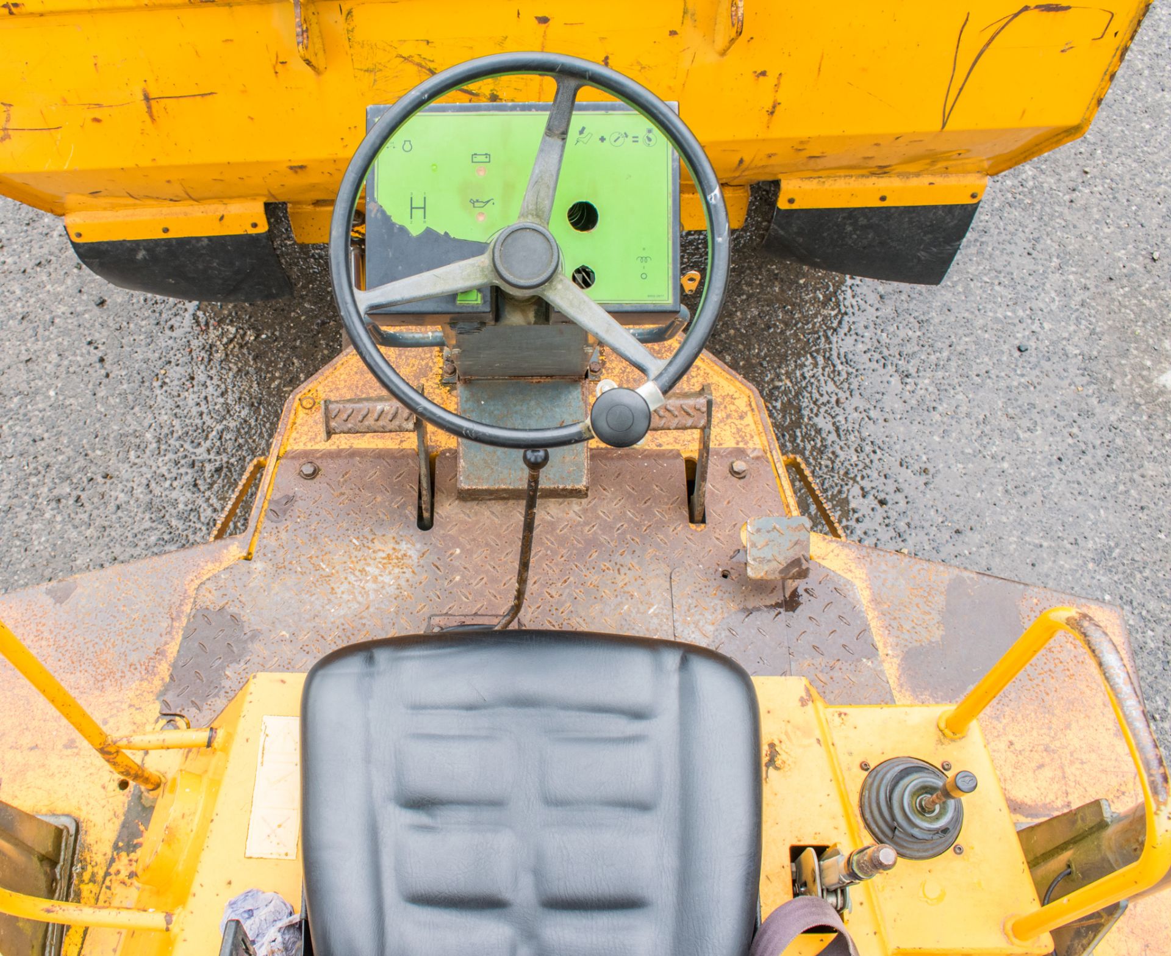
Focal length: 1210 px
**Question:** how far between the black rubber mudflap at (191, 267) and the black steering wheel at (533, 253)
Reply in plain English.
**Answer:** roughly 0.79 m

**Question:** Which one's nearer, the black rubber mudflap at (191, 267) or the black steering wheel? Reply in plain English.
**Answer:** The black steering wheel is nearer the lens.

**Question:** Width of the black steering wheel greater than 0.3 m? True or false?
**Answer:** True.

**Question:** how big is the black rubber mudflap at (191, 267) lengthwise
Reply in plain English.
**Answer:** Maybe 0.32 m.

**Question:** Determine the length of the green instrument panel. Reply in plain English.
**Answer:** 0.36 m.

